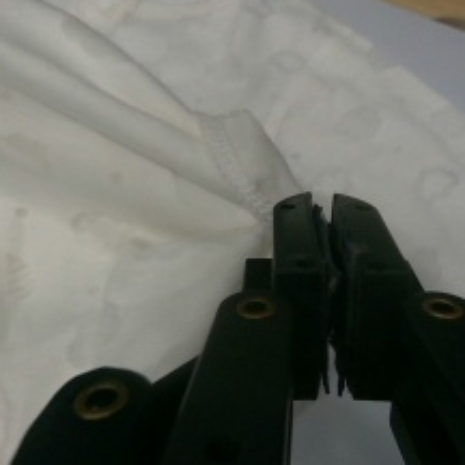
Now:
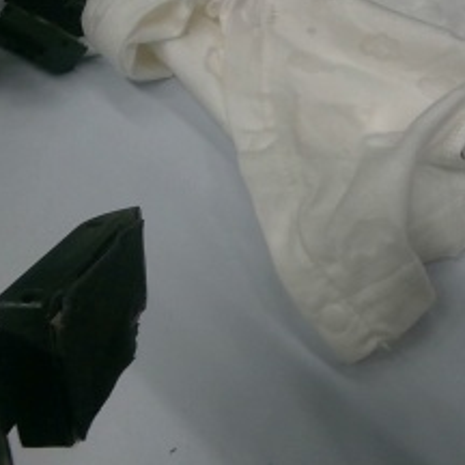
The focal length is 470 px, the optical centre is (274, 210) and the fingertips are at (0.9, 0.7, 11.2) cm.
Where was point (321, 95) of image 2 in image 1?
[57, 214]
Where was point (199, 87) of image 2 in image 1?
out of view
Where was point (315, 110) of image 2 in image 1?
[47, 243]
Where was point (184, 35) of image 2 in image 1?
out of view
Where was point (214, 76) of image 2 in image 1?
out of view
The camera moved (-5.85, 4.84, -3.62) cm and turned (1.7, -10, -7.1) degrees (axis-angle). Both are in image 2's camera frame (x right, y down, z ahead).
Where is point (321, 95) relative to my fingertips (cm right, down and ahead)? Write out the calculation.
Same point in image 1: (57, 214)
Lens distortion: small
Without the rotation = (57, 214) rotated by (-1.7, 10, 7.1) degrees = (150, 207)
Parallax in x = 150 - 321 = -171 px
Pixels from centre = 150 - 274 = -124 px
Depth = (focal length * move right - pixels from centre * move ahead) / parallax = (470 * (-5.85) - (-124) * (-3.62)) / (-171) = (-2749.5 - 448.88) / (-171) = -3198.38 / (-171) = 18.7 cm
Right of the camera = (x - centre x) * depth / focal length = (321 - 274) * 18.7 / 470 = 1.9 cm
Down from the camera = (y - centre y) * depth / focal length = (95 - 210) * 18.7 / 470 = -4.6 cm
From the fingertips = (right, down, depth) - fingertips = (1.9, -4.6, 18.7) - (0.9, 0.7, 11.2) = (1.0, -5.3, 7.5) cm
Between the fingers? no
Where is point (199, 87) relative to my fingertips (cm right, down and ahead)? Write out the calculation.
Same point in image 1: out of view, so can't triangulate
Depth by eye ≈ 20.8 cm
Right of the camera = (x - centre x) * depth / focal length = (199 - 274) * 20.8 / 470 = -3.3 cm
Down from the camera = (y - centre y) * depth / focal length = (87 - 210) * 20.8 / 470 = -5.4 cm
From the fingertips = (right, down, depth) - fingertips = (-3.3, -5.4, 20.8) - (0.9, 0.7, 11.2) = (-4.2, -6.1, 9.6) cm
Between the fingers? no
